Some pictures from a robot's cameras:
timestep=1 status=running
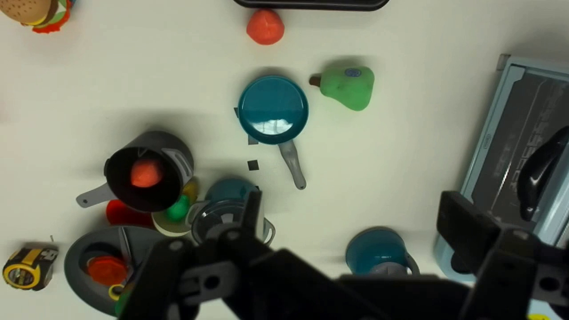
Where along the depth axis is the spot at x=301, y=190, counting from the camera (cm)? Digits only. 61.3
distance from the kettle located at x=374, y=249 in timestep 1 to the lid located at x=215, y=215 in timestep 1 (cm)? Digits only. 31.3
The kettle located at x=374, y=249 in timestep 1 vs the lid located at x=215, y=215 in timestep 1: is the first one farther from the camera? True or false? true
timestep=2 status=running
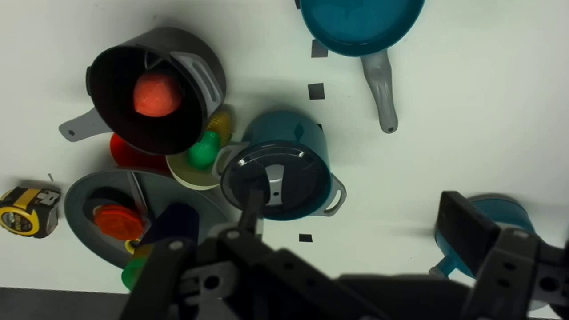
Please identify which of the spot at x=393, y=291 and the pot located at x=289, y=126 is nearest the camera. spot at x=393, y=291
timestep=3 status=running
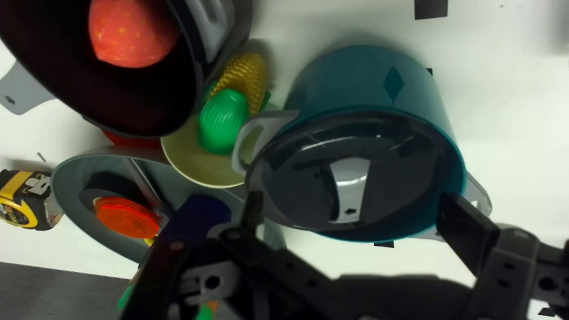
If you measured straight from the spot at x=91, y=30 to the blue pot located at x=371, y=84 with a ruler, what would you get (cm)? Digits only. 15.5
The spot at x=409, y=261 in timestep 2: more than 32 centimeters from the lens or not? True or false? true
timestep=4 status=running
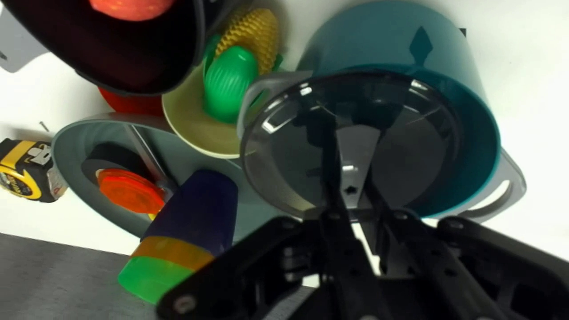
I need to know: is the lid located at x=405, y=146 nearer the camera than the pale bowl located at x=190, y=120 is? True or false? true
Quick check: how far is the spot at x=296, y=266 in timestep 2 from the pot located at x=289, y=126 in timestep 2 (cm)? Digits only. 26.7
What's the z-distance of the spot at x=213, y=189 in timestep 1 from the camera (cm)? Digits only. 56.5
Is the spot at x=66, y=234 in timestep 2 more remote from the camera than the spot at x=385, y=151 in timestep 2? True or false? true
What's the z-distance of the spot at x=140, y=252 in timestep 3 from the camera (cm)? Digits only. 42.9
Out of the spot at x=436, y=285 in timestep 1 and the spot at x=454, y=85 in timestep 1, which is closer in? spot at x=436, y=285 in timestep 1
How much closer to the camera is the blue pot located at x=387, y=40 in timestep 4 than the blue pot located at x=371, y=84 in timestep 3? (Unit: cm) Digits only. 2.2
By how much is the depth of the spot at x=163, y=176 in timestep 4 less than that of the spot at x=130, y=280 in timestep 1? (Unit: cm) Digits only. 29.2
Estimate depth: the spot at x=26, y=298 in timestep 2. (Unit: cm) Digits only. 109.0
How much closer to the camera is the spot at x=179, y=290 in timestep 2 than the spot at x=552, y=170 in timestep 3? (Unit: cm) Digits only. 16.1
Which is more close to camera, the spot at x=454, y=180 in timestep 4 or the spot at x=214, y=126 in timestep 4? spot at x=454, y=180 in timestep 4
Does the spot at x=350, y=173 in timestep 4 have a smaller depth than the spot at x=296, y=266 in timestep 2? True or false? false
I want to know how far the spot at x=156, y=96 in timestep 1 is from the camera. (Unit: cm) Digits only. 51.9
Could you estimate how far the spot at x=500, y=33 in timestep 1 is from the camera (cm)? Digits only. 51.8
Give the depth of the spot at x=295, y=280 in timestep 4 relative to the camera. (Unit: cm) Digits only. 12.3
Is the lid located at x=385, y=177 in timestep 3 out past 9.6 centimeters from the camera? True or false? true
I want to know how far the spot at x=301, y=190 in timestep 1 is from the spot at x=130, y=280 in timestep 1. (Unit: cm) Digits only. 37.0
